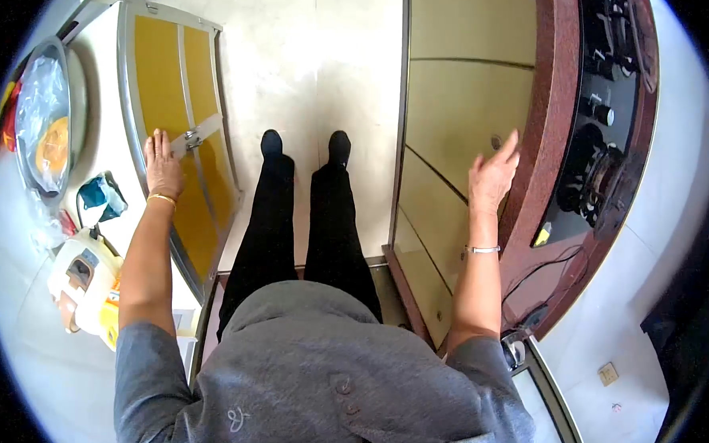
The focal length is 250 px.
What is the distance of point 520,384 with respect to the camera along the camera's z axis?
2.396 feet

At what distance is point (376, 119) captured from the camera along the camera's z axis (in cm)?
99.7

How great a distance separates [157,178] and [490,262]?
1.961 feet

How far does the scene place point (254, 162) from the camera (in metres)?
1.011

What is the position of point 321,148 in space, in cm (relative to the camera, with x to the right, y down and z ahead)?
(-14.8, -32.2, 104.8)

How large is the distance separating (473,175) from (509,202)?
3.94 inches

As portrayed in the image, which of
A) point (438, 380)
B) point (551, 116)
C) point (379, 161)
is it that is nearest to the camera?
point (438, 380)

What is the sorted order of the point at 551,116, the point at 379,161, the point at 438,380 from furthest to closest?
the point at 379,161 → the point at 551,116 → the point at 438,380

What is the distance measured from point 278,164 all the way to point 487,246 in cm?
88.5

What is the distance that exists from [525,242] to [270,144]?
0.996 m

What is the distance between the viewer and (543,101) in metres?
0.255

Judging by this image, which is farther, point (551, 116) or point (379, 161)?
point (379, 161)

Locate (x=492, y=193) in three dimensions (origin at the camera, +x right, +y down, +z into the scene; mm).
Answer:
(225, -46, 356)

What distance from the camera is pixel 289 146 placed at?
1019 mm

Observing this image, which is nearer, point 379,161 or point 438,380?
point 438,380

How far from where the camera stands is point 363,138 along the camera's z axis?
105.3cm

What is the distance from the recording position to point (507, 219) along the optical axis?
0.401m

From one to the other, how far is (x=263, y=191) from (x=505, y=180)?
0.766m

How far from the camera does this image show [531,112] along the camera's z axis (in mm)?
288

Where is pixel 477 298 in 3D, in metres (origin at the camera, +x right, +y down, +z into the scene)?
(0.199, 0.124, 0.349)

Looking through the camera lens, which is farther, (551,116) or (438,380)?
(551,116)

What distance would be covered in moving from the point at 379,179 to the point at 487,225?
2.801 ft

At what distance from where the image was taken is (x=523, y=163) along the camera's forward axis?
33.7 cm
